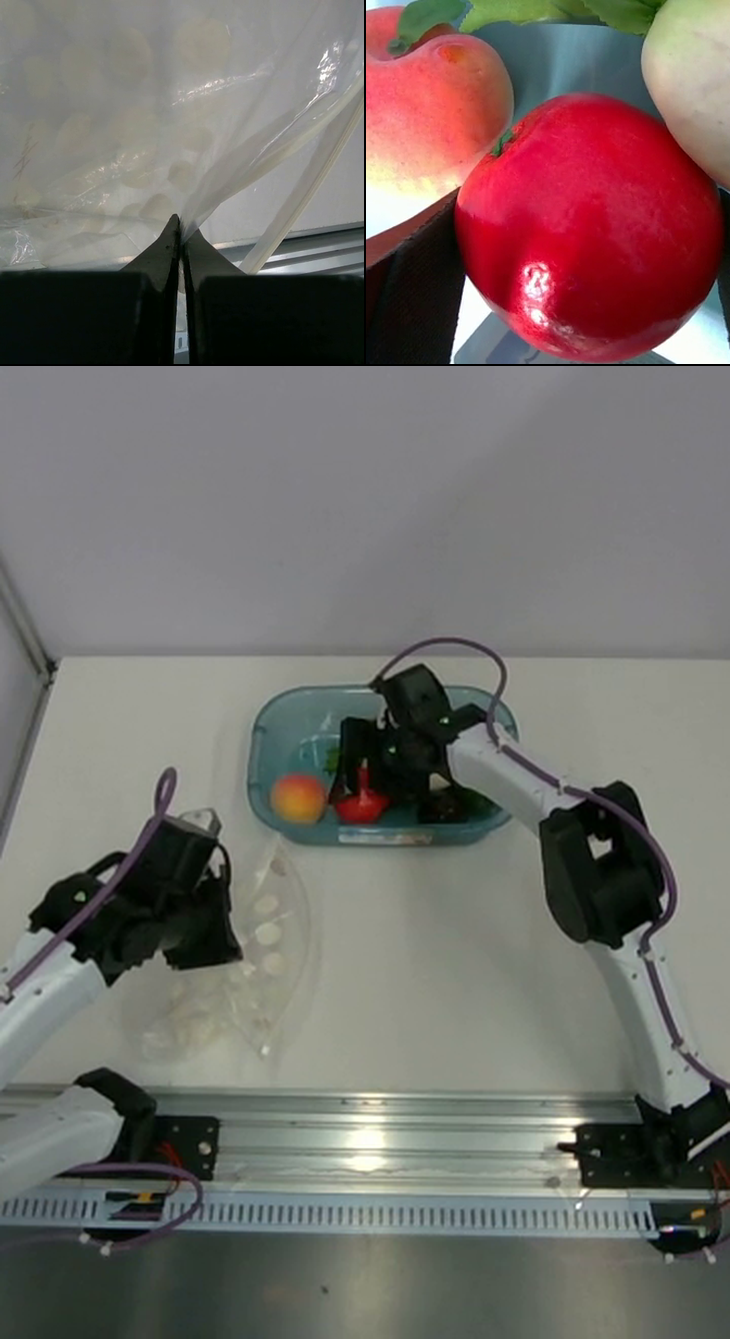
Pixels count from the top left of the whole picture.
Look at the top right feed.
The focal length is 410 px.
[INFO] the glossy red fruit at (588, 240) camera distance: 10 cm
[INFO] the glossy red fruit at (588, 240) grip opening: 7 cm
